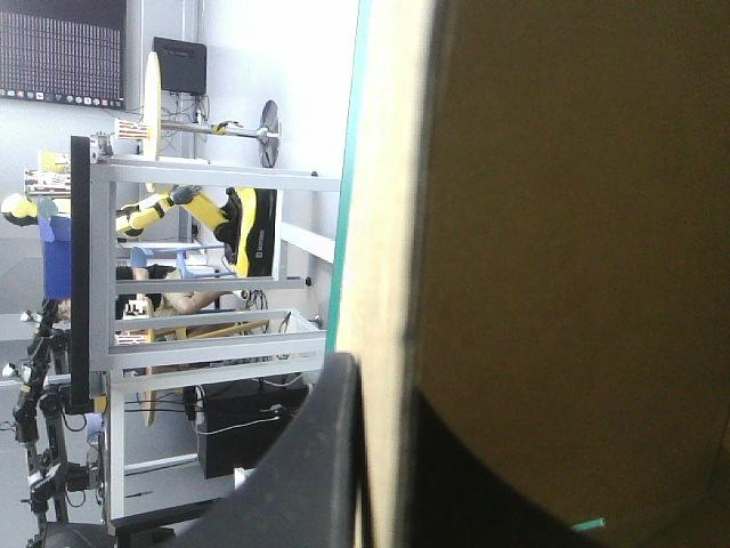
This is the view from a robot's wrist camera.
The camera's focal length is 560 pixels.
Measured point to point, the bright white wall seen at (295, 69) and the white metal rack seen at (205, 346) are 1.80 meters apart.
The white metal rack seen at (205, 346) lies at roughly 2.06 meters from the camera.
Of the two, point (289, 48) and point (228, 380), the farther is point (289, 48).
